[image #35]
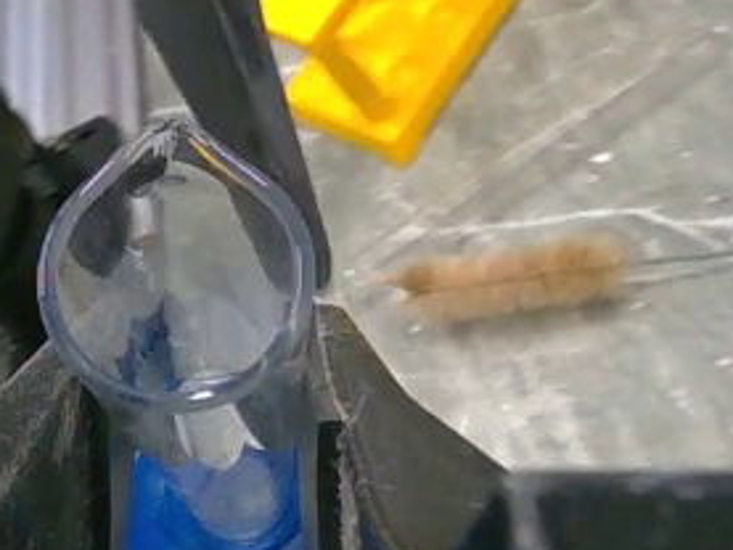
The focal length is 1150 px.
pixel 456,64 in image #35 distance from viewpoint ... 20.3 inches.
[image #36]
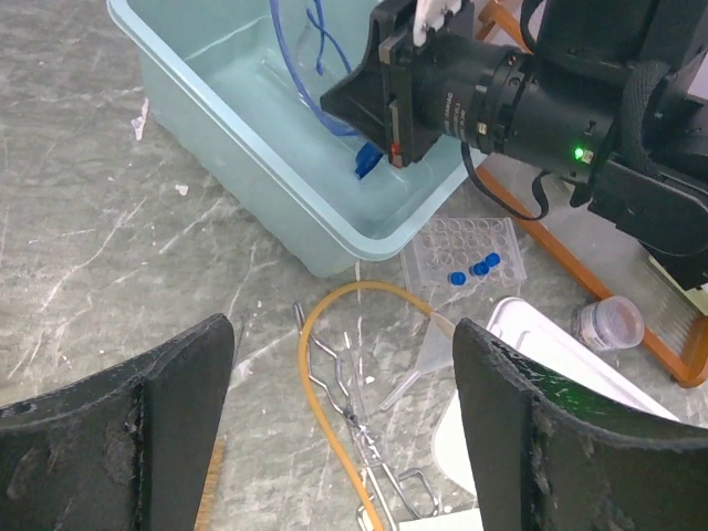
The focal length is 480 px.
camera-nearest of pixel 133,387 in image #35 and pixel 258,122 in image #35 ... Pixel 133,387 in image #35.
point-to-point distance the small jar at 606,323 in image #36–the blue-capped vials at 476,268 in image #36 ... 7.7 inches.
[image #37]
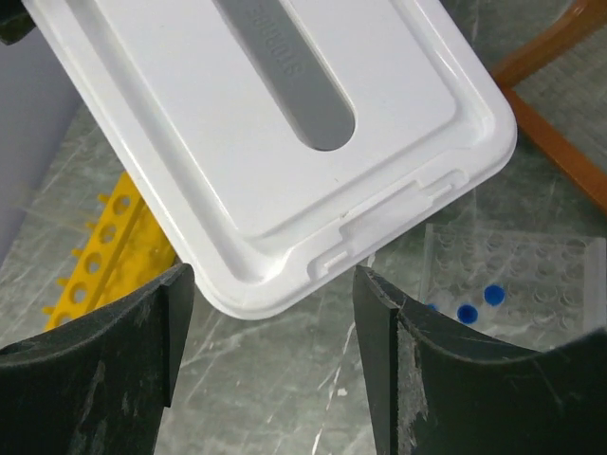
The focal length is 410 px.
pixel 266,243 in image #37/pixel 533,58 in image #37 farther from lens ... Pixel 533,58 in image #37.
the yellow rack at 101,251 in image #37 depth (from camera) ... 15.6 inches.
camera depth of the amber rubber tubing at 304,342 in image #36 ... 17.6 inches.
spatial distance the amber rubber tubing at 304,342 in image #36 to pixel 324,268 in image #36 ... 2.8 inches.
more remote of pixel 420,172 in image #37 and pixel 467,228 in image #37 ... Pixel 467,228 in image #37.
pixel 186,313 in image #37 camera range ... 5.7 inches.
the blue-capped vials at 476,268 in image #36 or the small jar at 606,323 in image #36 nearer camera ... The blue-capped vials.
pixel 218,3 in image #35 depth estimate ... 6.2 inches.
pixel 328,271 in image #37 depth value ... 9.1 inches.
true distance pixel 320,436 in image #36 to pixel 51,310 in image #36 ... 9.9 inches.
